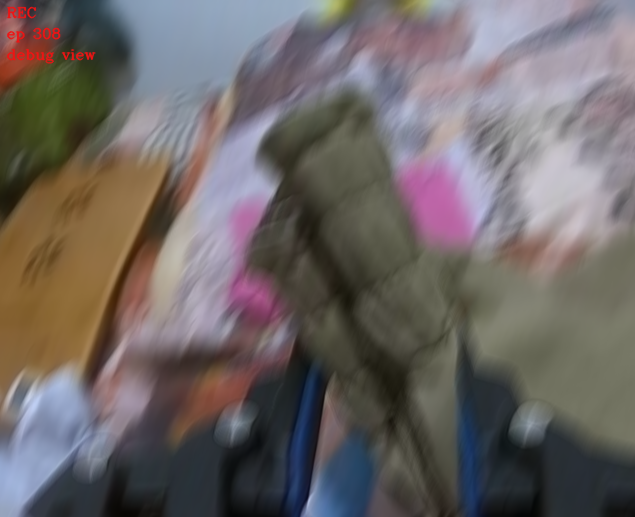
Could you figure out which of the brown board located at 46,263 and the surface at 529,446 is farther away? The brown board located at 46,263
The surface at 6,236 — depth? Approximately 71 cm
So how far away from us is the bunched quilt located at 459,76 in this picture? Approximately 65 cm
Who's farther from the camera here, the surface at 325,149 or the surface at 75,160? The surface at 75,160
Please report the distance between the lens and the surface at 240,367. Approximately 39 cm
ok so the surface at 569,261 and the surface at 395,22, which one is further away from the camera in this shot The surface at 395,22
